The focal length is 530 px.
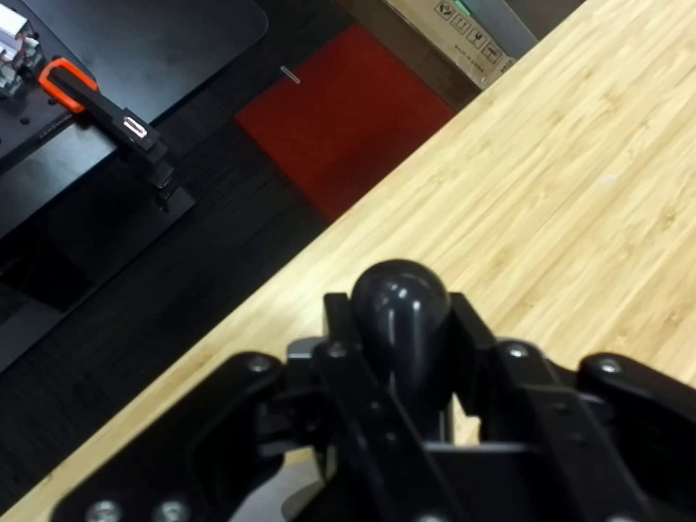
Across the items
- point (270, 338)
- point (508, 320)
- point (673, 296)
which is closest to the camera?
point (270, 338)

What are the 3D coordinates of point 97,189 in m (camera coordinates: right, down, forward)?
(-0.561, -0.161, 1.151)

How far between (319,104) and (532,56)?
3.617ft

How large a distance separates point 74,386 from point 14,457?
0.583 feet

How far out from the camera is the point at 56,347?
3.626 feet

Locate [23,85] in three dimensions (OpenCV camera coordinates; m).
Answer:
(-0.251, -0.137, 0.393)

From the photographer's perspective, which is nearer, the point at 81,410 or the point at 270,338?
the point at 270,338

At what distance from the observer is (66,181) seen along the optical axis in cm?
40.6

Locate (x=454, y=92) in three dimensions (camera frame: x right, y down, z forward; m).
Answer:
(0.280, -0.450, 1.450)

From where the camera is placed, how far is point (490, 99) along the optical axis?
322mm

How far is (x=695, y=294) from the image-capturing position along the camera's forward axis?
329 millimetres

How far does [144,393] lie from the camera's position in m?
0.241

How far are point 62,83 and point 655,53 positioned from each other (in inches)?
16.26

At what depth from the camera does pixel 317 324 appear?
0.268m

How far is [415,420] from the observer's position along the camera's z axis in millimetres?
152

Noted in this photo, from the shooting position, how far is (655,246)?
12.95 inches

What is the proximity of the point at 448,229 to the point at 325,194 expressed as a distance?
105.8cm

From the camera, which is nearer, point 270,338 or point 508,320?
point 270,338

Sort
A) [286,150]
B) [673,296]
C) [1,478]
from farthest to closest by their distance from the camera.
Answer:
[286,150] > [1,478] > [673,296]

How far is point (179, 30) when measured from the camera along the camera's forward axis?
0.456 metres

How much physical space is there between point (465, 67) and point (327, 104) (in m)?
0.354

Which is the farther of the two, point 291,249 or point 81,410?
point 291,249

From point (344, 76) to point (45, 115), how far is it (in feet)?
3.656
